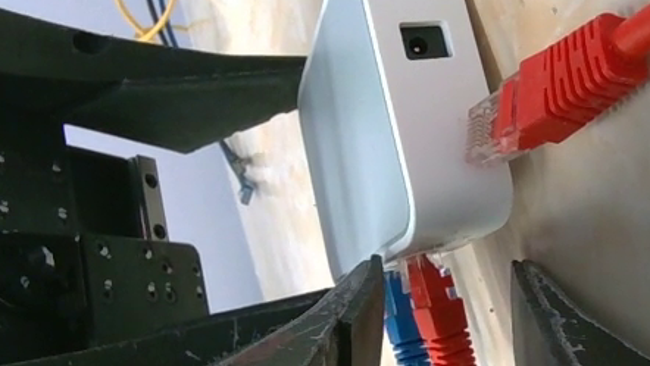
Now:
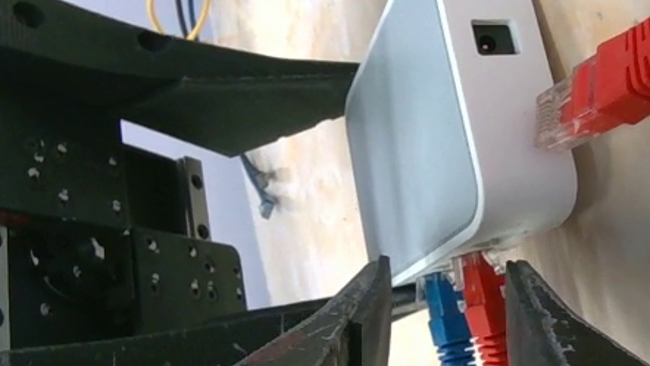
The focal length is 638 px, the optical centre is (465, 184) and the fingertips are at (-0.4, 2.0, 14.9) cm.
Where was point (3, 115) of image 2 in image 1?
out of view
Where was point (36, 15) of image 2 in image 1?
out of view
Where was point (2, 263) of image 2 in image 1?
out of view
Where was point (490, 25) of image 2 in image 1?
[420, 27]
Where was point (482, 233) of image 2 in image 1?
[420, 241]
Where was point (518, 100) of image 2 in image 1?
[452, 108]
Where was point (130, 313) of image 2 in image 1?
[83, 320]
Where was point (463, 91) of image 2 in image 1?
[392, 102]
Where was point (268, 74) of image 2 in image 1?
[213, 72]
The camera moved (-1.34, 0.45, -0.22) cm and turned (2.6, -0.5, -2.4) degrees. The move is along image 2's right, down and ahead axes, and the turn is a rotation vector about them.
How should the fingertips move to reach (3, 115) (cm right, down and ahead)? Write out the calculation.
In image 1: out of view, so can't triangulate
Depth: about 16.7 cm
Right of the camera: about -12.3 cm
Down from the camera: about -1.8 cm
Offset = (right, down, depth) - fingertips = (-12.3, -1.8, 16.7) - (-0.4, 2.0, 14.9) = (-11.9, -3.8, 1.8) cm
Would closing now pinch that exact spot? no
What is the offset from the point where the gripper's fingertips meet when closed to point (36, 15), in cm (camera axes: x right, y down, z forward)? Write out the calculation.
In image 1: out of view, so can't triangulate
Depth: about 17.1 cm
Right of the camera: about -11.7 cm
Down from the camera: about -4.6 cm
Offset = (right, down, depth) - fingertips = (-11.7, -4.6, 17.1) - (-0.4, 2.0, 14.9) = (-11.3, -6.6, 2.2) cm
Would closing now pinch that exact spot? no
